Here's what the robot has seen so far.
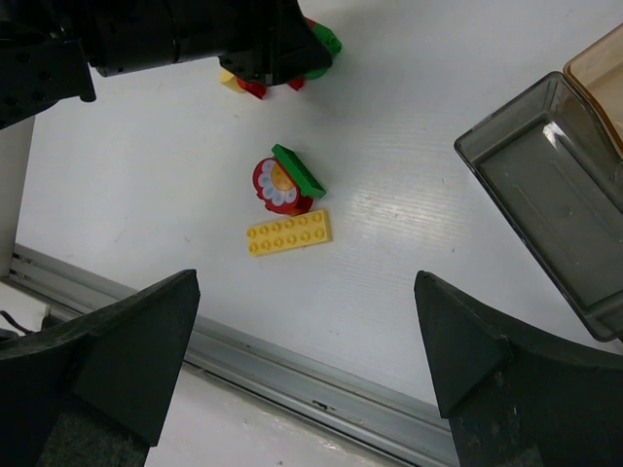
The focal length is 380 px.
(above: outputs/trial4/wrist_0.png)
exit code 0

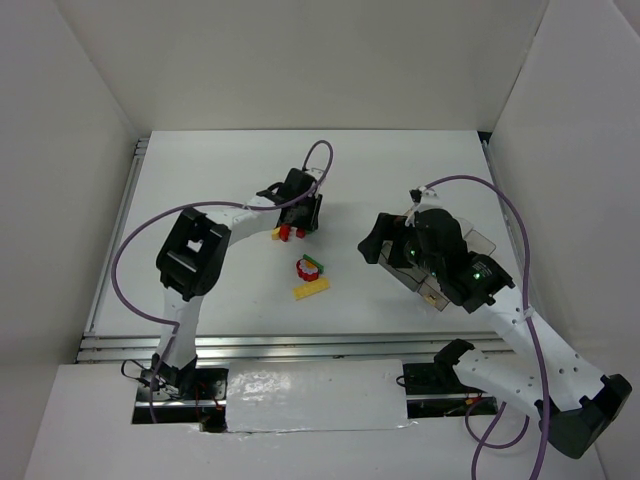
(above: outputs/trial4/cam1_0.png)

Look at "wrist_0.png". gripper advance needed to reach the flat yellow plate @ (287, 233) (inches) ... 7
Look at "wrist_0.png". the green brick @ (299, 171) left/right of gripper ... left
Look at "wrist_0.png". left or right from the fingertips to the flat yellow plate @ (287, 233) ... left
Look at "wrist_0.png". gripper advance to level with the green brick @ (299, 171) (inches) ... 8
